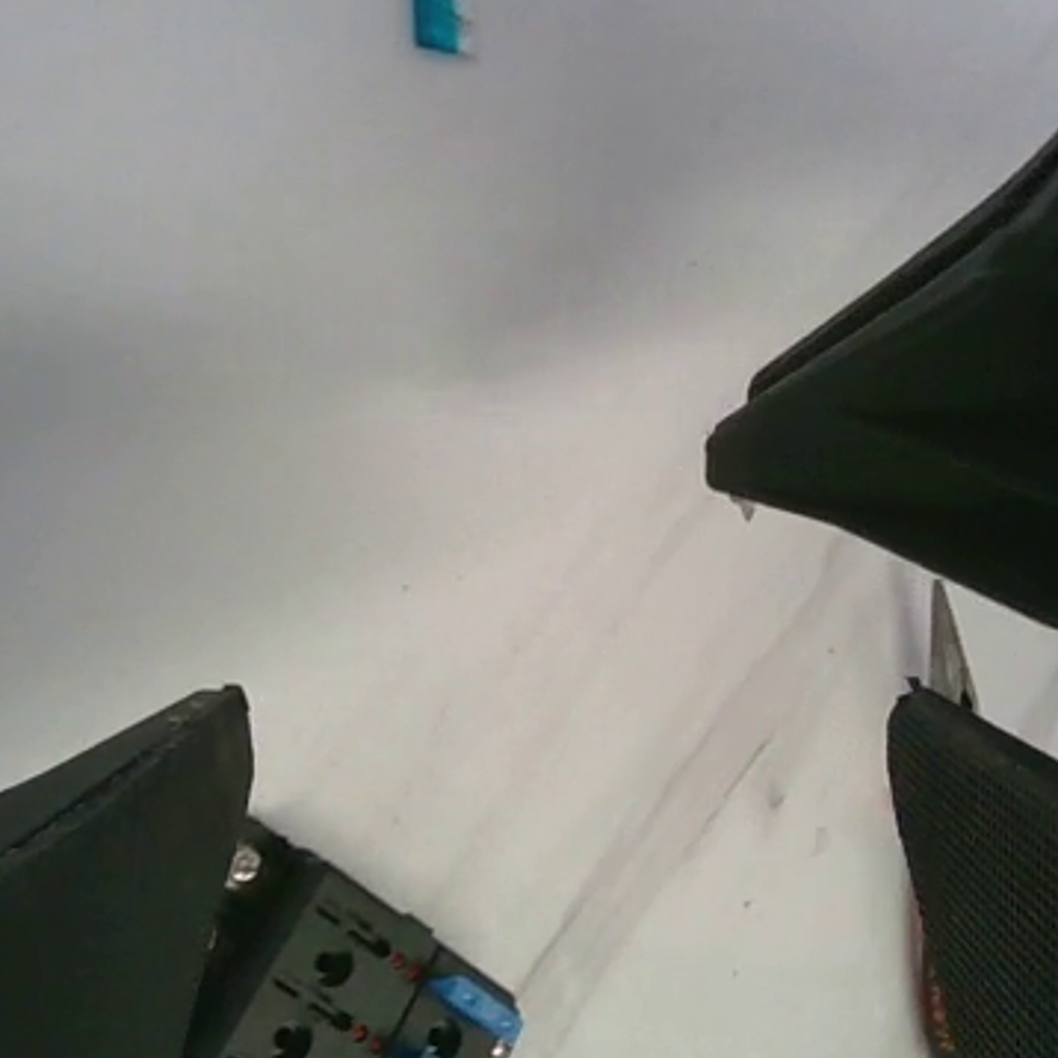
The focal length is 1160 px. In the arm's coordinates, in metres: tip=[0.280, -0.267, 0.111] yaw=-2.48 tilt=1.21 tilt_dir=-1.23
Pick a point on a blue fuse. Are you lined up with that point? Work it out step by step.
Blue fuse: pixel (438, 28)
Spot straight below the gripper: (195, 742)
Gap right in the picture ~ 0.047 m
Gap up in the picture ~ 0.180 m
Picture right, in the arm's axes = (cos(yaw), sin(yaw)) = (cos(-2.48), sin(-2.48)) = (-0.789, -0.614)
Picture up, in the arm's axes = (-sin(yaw), cos(yaw)) = (0.614, -0.789)
Move = gap right * picture right + gap up * picture up = 0.047 * (-0.789, -0.614) + 0.180 * (0.614, -0.789) = (0.073, -0.171) m
Goal = tip + move = (0.280, -0.267) + (0.073, -0.171) = (0.353, -0.438) m
Length of the move = sqrt(0.073**2 + (-0.171)**2) = 0.186 m
Lined up (within 0.02 m)? 0.186 >= 0.02, so no
